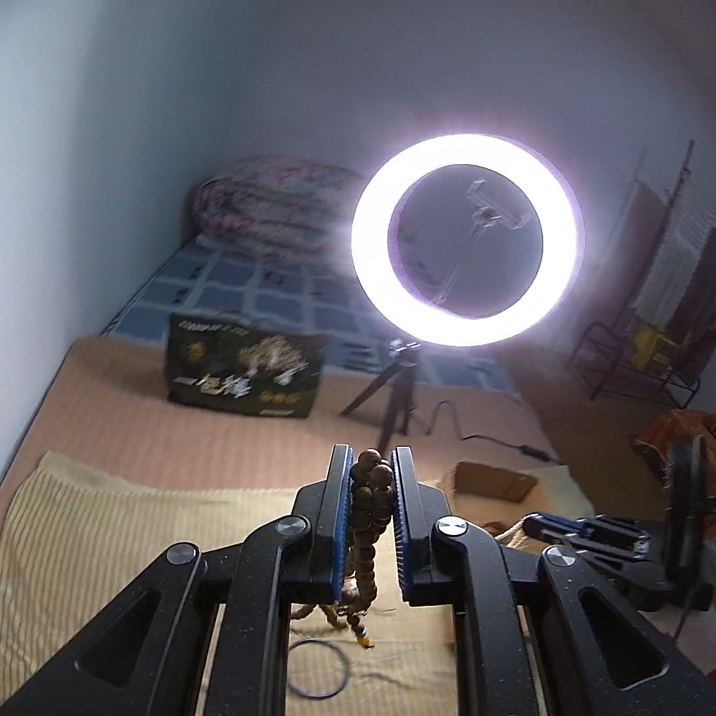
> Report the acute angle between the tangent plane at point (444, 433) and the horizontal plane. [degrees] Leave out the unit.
0
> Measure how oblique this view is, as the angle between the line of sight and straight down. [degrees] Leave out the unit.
60
